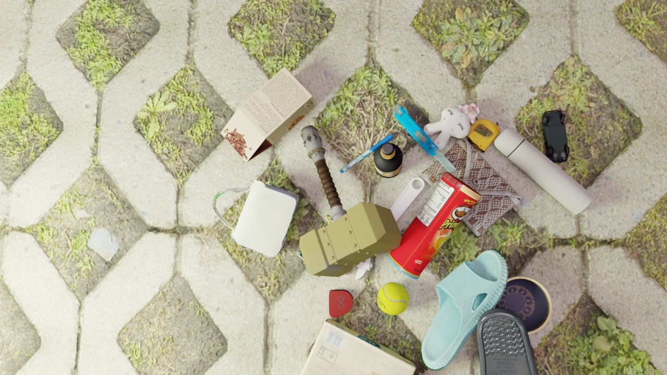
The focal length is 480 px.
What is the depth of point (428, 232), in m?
0.93
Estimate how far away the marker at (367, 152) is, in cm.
107.0
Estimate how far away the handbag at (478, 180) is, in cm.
101.6
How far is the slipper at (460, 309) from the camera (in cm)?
95.8
